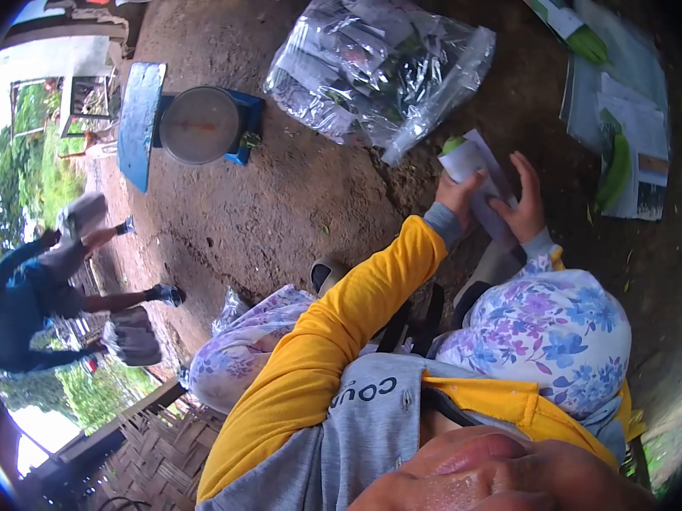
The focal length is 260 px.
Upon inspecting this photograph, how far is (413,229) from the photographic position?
0.37 m

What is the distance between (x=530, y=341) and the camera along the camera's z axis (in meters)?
0.16

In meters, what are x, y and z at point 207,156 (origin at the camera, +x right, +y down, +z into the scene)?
(-0.343, -0.254, 0.577)

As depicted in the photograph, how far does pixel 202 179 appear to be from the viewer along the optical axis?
2.475 ft

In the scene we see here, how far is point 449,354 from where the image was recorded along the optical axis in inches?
11.83

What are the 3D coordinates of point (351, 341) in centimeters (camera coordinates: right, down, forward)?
(1.4, 11.0, 32.5)

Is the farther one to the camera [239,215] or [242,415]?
[239,215]

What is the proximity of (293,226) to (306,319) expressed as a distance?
392mm

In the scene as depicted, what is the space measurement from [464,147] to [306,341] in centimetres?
35.6

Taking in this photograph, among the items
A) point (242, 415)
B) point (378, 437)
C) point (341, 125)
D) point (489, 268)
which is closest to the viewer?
point (378, 437)

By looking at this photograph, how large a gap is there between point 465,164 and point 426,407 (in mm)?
336

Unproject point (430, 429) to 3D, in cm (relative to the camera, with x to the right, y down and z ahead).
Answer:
(7.4, 14.6, 17.4)

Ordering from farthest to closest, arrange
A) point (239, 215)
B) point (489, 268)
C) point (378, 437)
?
point (239, 215)
point (489, 268)
point (378, 437)

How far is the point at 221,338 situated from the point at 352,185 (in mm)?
412

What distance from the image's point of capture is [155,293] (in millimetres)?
1069

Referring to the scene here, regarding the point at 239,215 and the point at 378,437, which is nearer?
the point at 378,437

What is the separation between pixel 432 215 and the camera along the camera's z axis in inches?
14.15

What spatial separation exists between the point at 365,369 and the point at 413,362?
0.157 ft

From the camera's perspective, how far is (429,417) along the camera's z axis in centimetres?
18.6

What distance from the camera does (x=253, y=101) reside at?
0.57m

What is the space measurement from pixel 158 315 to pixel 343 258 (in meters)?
1.72

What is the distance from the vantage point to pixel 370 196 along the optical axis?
562 millimetres

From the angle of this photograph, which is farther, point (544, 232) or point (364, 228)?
point (364, 228)
